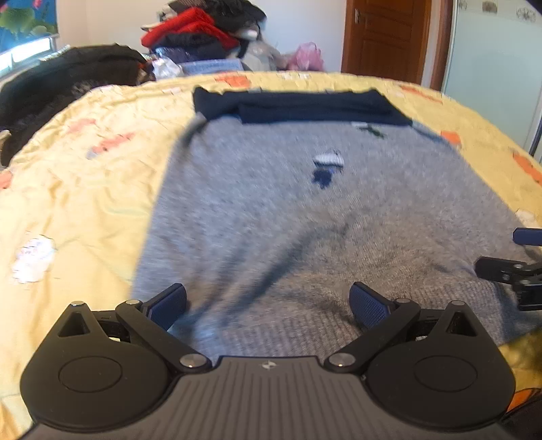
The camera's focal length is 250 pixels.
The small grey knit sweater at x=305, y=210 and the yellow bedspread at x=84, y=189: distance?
about 24.5 cm
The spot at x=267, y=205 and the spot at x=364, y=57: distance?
about 247.1 cm
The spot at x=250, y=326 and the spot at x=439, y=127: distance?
about 51.9 cm
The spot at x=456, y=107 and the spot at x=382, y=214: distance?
about 72.9 cm
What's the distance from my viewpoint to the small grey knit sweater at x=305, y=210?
about 20.8 cm
